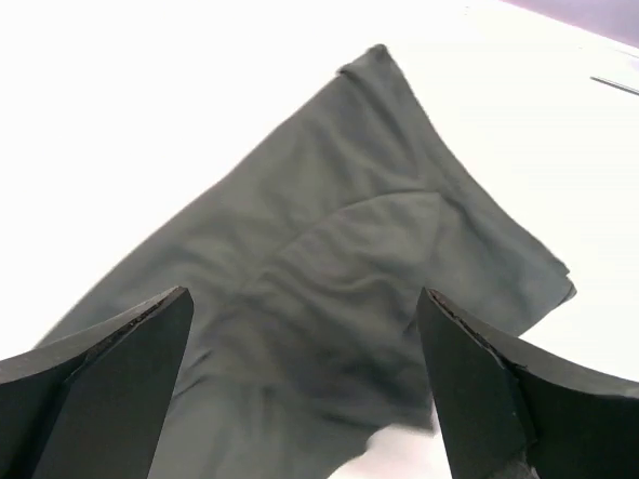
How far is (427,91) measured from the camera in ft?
0.902

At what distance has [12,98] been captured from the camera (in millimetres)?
325

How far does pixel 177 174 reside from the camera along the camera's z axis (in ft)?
0.983

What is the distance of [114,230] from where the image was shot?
30.5 centimetres

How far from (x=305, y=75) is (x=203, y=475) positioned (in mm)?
282

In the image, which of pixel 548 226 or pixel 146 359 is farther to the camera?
pixel 548 226

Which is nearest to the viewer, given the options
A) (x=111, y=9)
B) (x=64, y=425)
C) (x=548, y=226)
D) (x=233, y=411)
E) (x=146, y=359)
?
(x=64, y=425)

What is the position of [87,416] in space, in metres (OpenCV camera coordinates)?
(-0.047, 0.036, 0.084)

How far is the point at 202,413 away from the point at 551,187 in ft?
0.892

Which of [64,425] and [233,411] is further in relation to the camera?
[233,411]

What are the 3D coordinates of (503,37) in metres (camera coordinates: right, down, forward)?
(0.117, -0.129, 0.270)

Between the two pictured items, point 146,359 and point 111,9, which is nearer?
point 146,359

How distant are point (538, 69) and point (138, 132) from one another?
273 mm

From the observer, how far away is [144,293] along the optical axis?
0.299 m

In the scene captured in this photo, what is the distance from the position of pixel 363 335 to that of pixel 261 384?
0.077m

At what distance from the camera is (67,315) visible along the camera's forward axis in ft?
1.011

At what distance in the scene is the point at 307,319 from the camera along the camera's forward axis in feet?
0.916

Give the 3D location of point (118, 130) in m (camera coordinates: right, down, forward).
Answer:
(-0.146, -0.079, 0.309)

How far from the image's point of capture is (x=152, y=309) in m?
0.118

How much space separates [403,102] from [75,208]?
247 mm

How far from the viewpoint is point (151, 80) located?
0.306m

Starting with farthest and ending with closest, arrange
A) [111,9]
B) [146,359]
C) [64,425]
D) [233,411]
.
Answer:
[111,9], [233,411], [146,359], [64,425]

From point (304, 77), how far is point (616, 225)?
0.218 m
